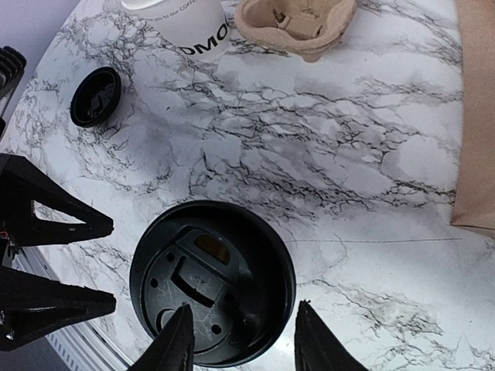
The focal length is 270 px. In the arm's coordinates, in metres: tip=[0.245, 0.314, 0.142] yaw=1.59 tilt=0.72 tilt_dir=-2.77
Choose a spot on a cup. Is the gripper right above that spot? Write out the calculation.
Cup: pixel (193, 25)
Where the gripper would land: (251, 311)
Gap right in the picture ~ -0.067 m
Gap up in the picture ~ 0.226 m
Picture right, in the arm's axes = (cos(yaw), sin(yaw)) = (cos(1.59), sin(1.59)) = (-0.019, 1.000)
Picture up, in the arm's axes = (-sin(yaw), cos(yaw)) = (-1.000, -0.019)
Move = gap right * picture right + gap up * picture up = -0.067 * (-0.019, 1.000) + 0.226 * (-1.000, -0.019) = (-0.225, -0.071) m
Target = tip + move = (0.245, 0.314) + (-0.225, -0.071) = (0.020, 0.243) m
Length of the move = sqrt((-0.225)**2 + (-0.071)**2) = 0.236 m
Lined up (within 0.02 m)? 0.236 >= 0.02, so no
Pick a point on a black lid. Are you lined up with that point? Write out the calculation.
Black lid: pixel (97, 97)
Where the gripper would land: (251, 311)
Gap right in the picture ~ -0.247 m
Gap up in the picture ~ 0.220 m
Picture right, in the arm's axes = (cos(yaw), sin(yaw)) = (cos(1.59), sin(1.59)) = (-0.019, 1.000)
Picture up, in the arm's axes = (-sin(yaw), cos(yaw)) = (-1.000, -0.019)
Move = gap right * picture right + gap up * picture up = -0.247 * (-0.019, 1.000) + 0.220 * (-1.000, -0.019) = (-0.215, -0.251) m
Target = tip + move = (0.245, 0.314) + (-0.215, -0.251) = (0.030, 0.063) m
Length of the move = sqrt((-0.215)**2 + (-0.251)**2) = 0.330 m
Lined up (within 0.02 m)? 0.330 >= 0.02, so no
